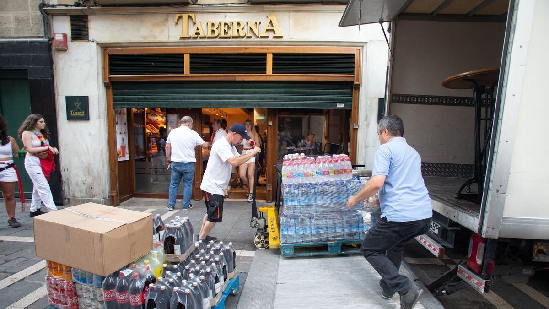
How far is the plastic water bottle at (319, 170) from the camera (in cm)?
360.9
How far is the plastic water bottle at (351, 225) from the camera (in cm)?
361.9
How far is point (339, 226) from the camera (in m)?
3.615
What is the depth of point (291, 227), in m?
3.582
